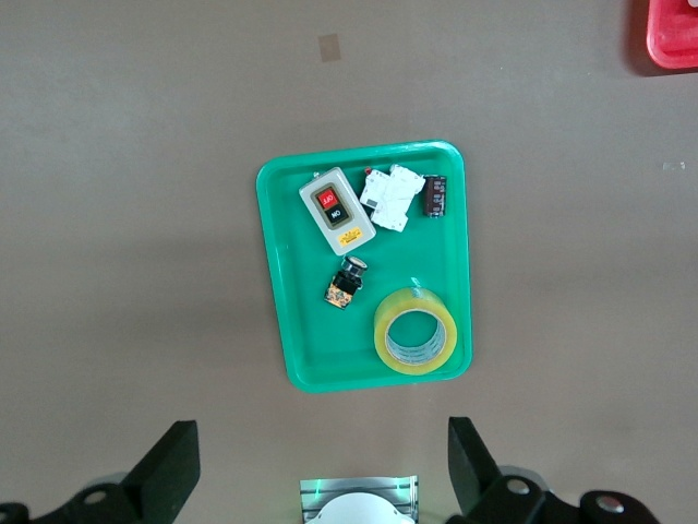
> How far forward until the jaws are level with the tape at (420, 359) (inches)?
16.4 inches
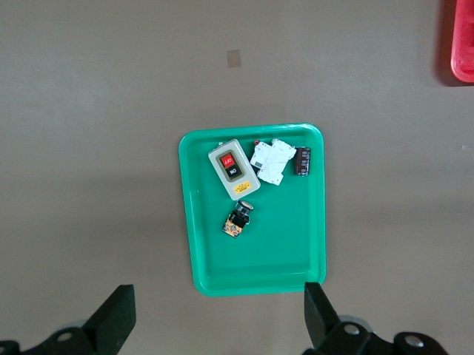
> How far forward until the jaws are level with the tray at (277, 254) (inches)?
16.4 inches
